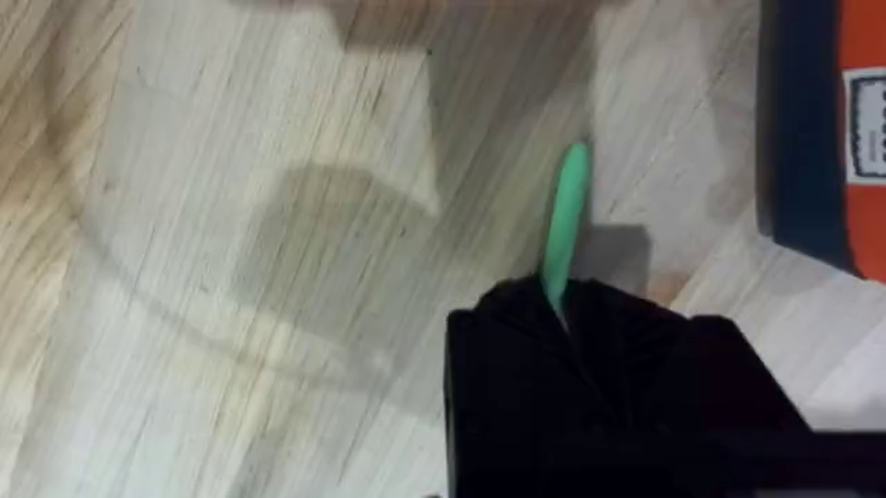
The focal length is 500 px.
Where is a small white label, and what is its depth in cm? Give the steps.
Location: (865, 80)
Opposite edges: (864, 69), (864, 183)
Apparent size = 183 − 69 = 114 px
Real size ≈ 3.5 cm
Distance = focal length × real size ÷ apparent size = 500 × 3.5 ÷ 114 = 15.4 cm
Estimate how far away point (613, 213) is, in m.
0.198
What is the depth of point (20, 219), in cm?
18.7
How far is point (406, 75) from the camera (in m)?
0.175
